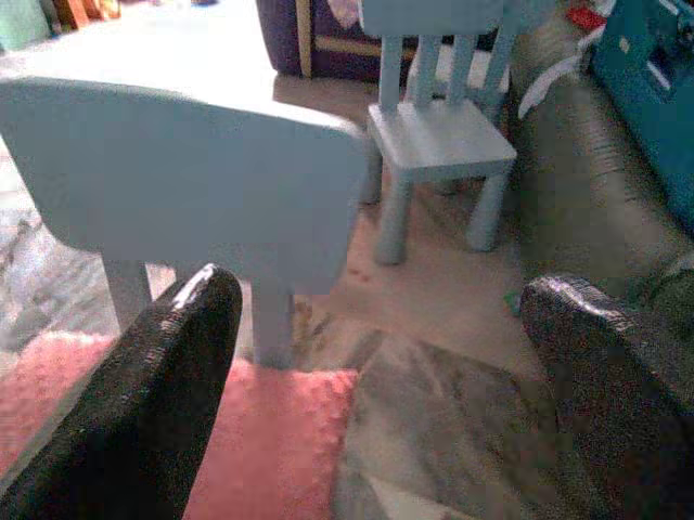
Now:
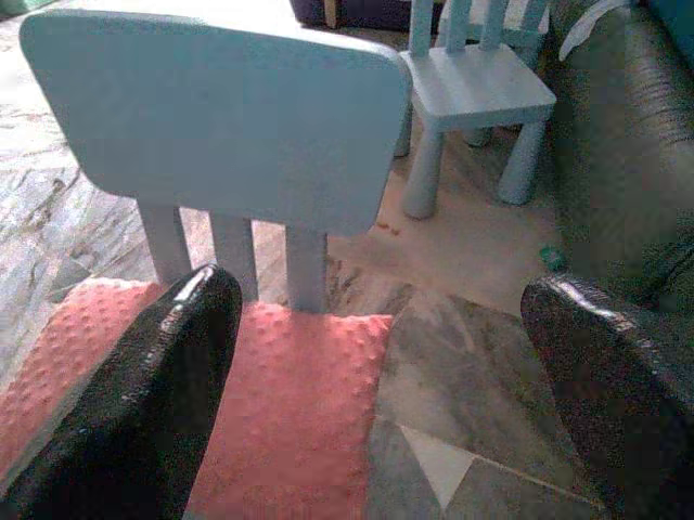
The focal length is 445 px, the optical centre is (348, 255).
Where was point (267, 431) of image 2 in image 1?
[227, 496]
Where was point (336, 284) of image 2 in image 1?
[305, 331]
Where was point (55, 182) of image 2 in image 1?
[21, 224]
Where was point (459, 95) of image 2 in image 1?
[425, 148]
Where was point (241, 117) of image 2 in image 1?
[209, 179]
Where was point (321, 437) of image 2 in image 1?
[284, 501]
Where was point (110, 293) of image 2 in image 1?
[69, 349]
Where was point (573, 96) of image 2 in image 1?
[532, 152]
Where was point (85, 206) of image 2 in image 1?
[50, 250]
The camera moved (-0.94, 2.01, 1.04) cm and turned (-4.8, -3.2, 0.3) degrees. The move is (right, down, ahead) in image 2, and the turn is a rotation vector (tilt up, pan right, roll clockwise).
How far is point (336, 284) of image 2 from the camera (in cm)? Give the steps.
Match in image 1: (305, 331)
Lens distortion: small
With the camera's turn undone = (305, 331) rotated by (4.8, 3.2, -0.3) degrees = (331, 293)
Shift in y = 293 - 284 = 9 px, too small to triangulate
Depth ~ 100.6 cm
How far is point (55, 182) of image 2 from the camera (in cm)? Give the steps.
Match in image 1: (21, 224)
Lens distortion: small
With the camera's turn undone = (21, 224) rotated by (4.8, 3.2, -0.3) degrees = (55, 190)
Shift in y = 190 - 182 = 8 px, too small to triangulate
Depth ~ 125.0 cm
